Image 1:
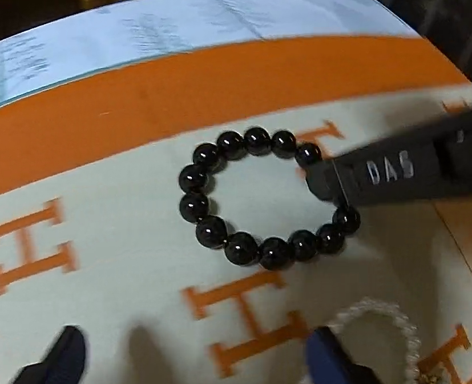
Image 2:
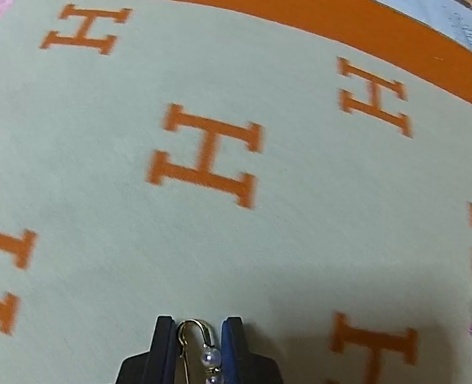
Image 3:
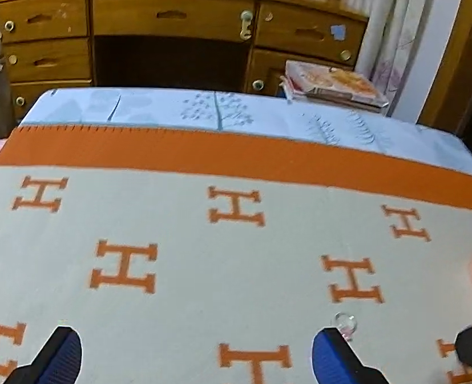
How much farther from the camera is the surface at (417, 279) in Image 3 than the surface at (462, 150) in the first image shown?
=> 209mm
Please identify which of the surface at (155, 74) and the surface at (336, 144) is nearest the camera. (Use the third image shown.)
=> the surface at (336, 144)
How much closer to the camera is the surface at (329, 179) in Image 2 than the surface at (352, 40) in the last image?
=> 846mm
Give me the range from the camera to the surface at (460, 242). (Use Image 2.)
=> approx. 161mm
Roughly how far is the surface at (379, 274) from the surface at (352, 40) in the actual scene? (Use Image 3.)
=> approx. 957mm
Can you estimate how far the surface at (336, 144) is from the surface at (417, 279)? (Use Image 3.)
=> approx. 195mm
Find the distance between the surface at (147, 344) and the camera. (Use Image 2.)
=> approx. 119mm
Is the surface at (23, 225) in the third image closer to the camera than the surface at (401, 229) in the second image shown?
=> no
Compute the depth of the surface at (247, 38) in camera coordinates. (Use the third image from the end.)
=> approx. 271mm
